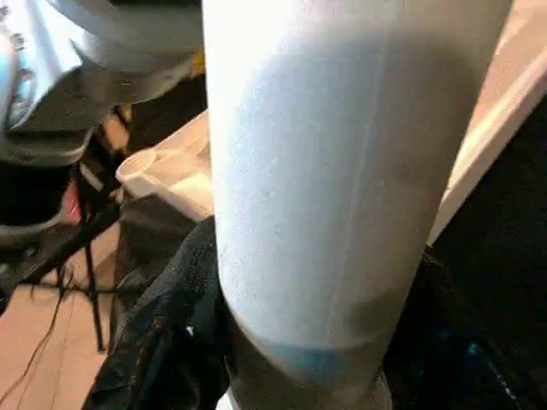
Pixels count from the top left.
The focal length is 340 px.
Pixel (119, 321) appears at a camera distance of twenty-eight centimetres.
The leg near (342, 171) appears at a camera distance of five centimetres.
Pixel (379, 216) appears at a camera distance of six centimetres.
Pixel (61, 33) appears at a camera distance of fourteen centimetres.
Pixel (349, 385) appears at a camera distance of eight centimetres.
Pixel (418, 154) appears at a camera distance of five centimetres.
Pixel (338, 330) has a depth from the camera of seven centimetres.
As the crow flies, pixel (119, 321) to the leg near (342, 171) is twenty-eight centimetres.
